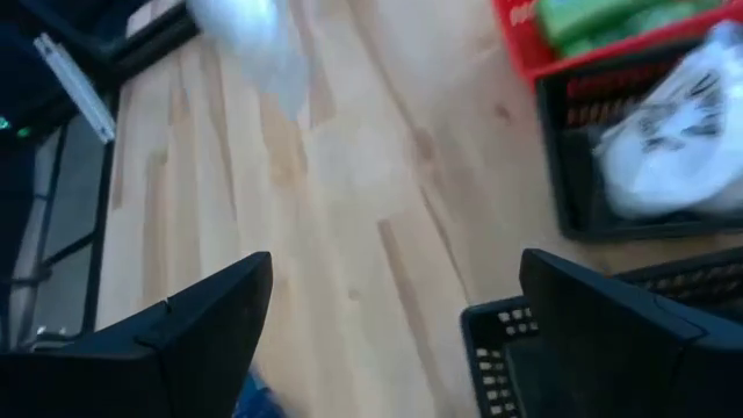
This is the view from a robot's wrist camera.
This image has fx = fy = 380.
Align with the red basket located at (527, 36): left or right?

Right!

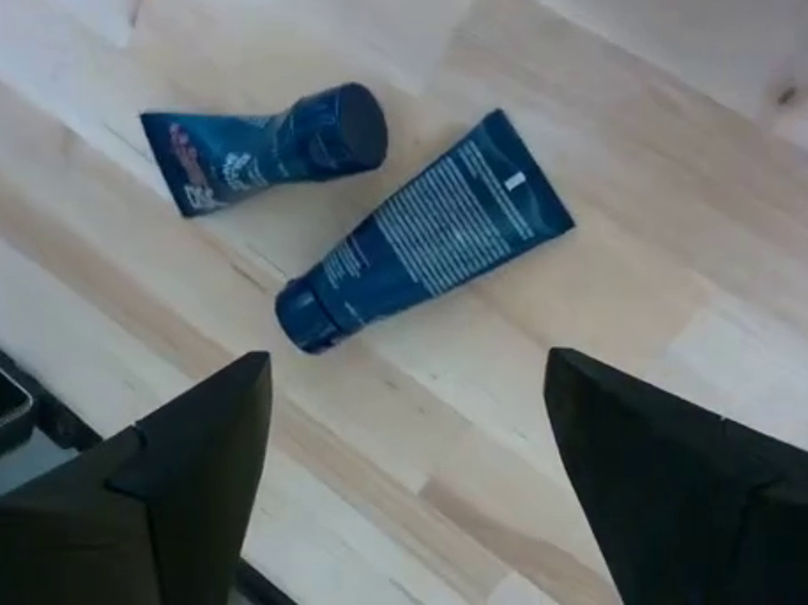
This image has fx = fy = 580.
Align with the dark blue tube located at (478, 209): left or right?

Right!

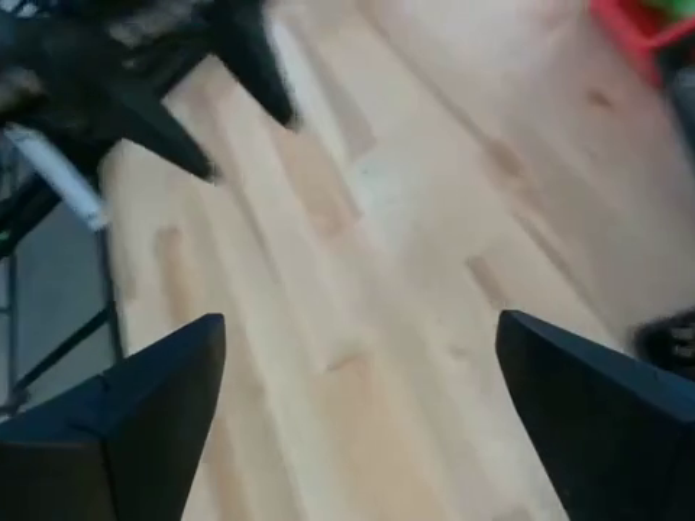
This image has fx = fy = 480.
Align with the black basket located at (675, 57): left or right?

Right!

